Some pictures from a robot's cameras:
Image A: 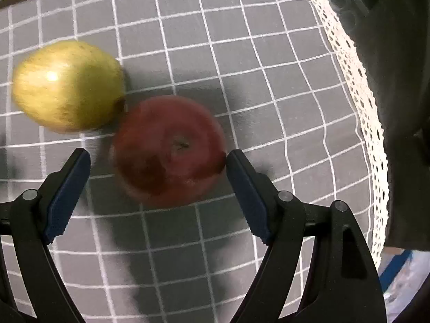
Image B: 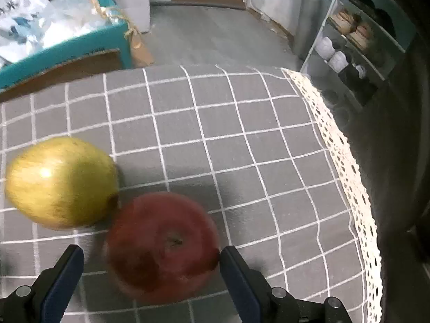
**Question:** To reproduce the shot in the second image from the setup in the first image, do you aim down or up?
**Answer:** up

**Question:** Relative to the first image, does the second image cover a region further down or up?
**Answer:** up

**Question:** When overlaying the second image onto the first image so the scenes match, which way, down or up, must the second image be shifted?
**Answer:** up

